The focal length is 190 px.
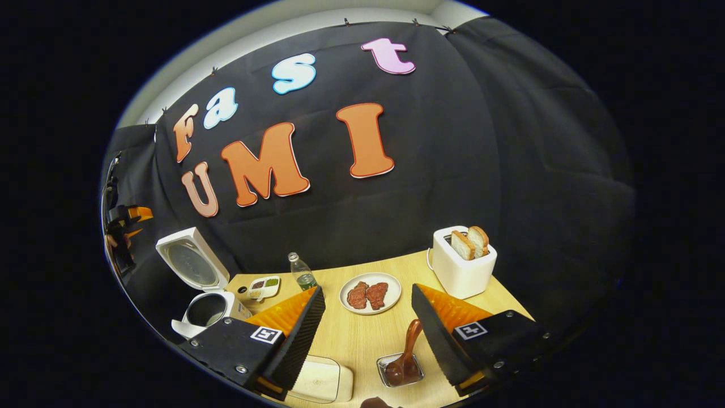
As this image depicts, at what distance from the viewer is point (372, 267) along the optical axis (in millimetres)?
673

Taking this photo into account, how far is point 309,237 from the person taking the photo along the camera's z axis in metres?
0.71

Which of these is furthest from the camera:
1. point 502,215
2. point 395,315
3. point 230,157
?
point 502,215

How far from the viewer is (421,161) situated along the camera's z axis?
24.52 inches

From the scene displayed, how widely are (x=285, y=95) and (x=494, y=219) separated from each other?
1.08m

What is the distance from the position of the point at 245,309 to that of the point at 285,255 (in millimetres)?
370

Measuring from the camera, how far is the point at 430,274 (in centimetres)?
54.7

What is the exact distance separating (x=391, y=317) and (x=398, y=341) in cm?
9.4

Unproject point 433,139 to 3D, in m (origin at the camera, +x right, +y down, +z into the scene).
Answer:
(0.255, -0.287, 0.593)

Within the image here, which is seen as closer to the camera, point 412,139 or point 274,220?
point 412,139

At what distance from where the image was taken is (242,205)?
0.64m

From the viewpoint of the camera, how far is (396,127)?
0.58 m

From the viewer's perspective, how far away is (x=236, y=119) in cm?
51.5

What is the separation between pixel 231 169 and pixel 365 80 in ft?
2.15

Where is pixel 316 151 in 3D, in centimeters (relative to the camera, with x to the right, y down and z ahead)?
(-16.6, -22.6, 59.5)

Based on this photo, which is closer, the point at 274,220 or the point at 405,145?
the point at 405,145

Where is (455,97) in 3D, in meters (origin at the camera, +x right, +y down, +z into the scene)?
(0.363, -0.497, 0.528)

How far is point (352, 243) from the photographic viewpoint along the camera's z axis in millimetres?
725

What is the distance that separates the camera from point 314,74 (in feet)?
1.60

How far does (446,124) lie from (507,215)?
0.50 meters

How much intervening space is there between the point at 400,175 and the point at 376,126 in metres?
0.22

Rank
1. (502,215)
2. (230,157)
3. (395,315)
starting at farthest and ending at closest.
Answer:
(502,215), (230,157), (395,315)
